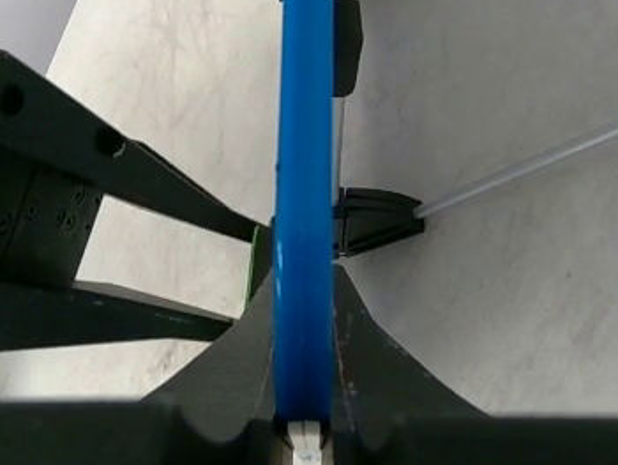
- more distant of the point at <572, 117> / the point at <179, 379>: the point at <572, 117>
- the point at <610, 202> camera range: 21.1 centimeters
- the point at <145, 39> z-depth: 54.0 centimeters
